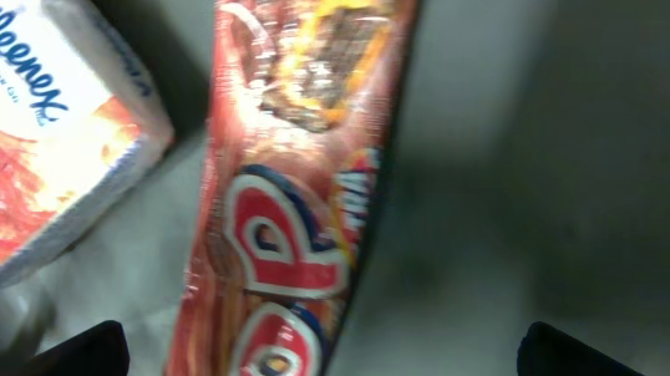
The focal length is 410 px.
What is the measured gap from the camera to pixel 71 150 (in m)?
0.086

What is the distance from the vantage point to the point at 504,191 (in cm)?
10.6

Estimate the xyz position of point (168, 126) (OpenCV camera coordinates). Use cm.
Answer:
(-4.3, -1.6, 10.3)

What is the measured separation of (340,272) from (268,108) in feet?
0.134

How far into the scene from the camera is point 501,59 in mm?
100

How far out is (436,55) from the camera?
0.102 m

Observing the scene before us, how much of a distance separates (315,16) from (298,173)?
0.106ft

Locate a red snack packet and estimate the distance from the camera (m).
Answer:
(295,189), 0.091 m

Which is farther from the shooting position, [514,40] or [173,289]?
[173,289]

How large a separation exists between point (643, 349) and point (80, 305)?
16.8cm

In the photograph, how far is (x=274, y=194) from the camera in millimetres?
92

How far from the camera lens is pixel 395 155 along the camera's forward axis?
10.7 centimetres

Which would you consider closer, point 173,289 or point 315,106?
point 315,106

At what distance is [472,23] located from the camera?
100 mm

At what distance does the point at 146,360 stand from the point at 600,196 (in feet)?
0.471

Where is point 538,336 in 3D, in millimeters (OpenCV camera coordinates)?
(44, 32, 88)

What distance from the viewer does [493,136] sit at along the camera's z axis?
10.4cm
